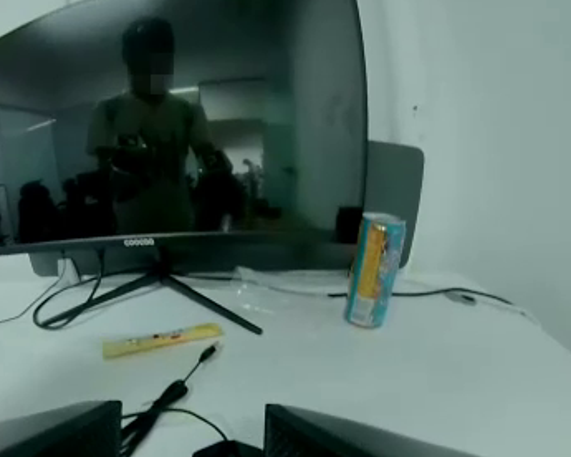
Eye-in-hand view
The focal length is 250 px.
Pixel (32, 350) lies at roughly 18 centimeters from the camera.
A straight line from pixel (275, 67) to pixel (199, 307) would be 34 centimeters long.
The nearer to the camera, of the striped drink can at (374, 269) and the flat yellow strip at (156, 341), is the flat yellow strip.
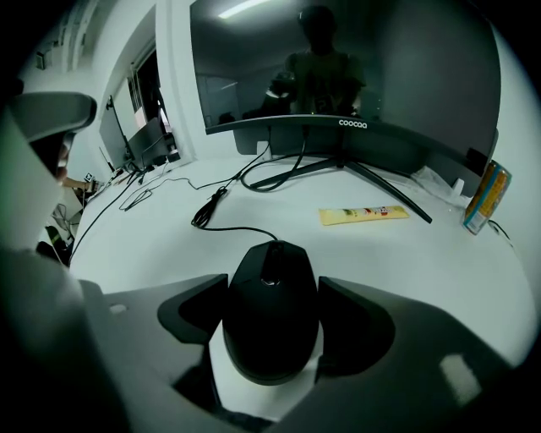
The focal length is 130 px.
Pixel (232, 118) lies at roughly 22 centimeters from the camera.
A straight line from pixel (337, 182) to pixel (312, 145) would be 12 centimeters long.
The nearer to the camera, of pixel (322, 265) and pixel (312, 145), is pixel (322, 265).
